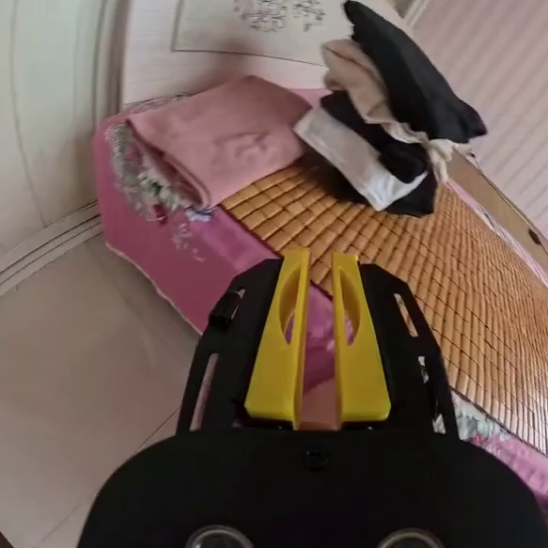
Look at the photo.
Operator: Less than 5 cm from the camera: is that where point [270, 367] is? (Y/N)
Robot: N
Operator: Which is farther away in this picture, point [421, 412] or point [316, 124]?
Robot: Point [316, 124]
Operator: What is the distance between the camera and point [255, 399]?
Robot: 6.8 cm
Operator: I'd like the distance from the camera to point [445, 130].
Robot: 27.5 cm
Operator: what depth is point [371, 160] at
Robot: 38.2 cm
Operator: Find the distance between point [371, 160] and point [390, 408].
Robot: 41.0 cm
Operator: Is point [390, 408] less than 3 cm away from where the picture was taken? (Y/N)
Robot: N
